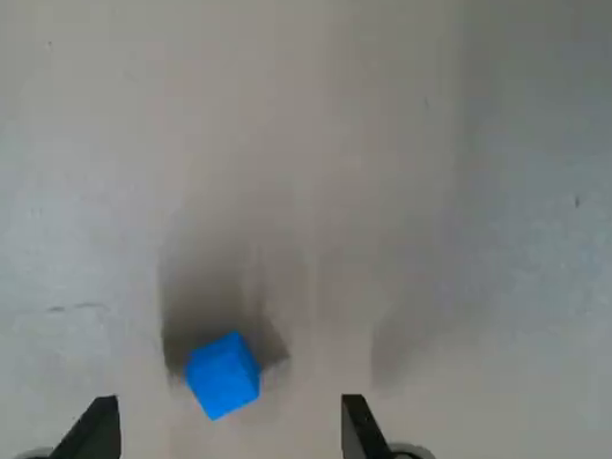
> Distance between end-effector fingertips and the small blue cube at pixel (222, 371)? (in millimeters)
13
